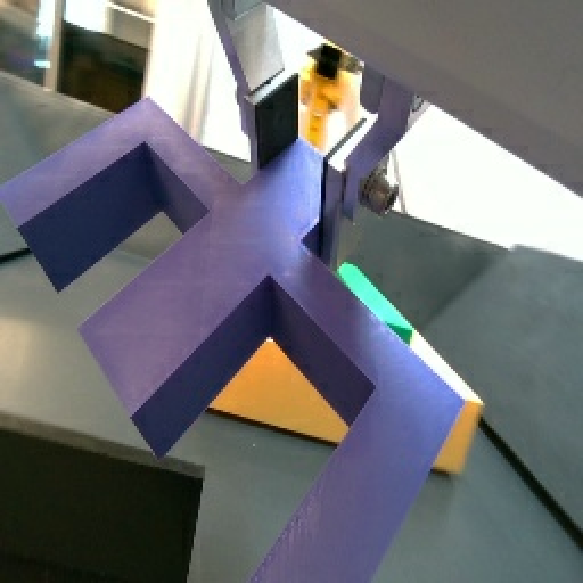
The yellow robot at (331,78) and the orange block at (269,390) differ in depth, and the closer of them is the orange block.
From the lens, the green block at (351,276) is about 0.402 metres away.
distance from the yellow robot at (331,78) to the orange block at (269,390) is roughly 0.442 metres
